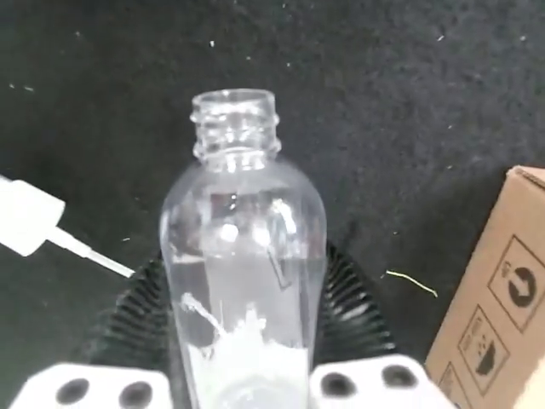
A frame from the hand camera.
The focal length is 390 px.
[INFO] depth of the box at pixel column 502, row 290 (mm): 135
[INFO] point column 377, row 334 observed depth (mm): 89
[INFO] point column 377, row 334 to the box at pixel column 502, row 290 straight line (mm): 73
[INFO] measured depth of point column 400, row 285 (mm): 162
[INFO] point column 416, row 27 distance from point column 129, row 251 (mm): 130
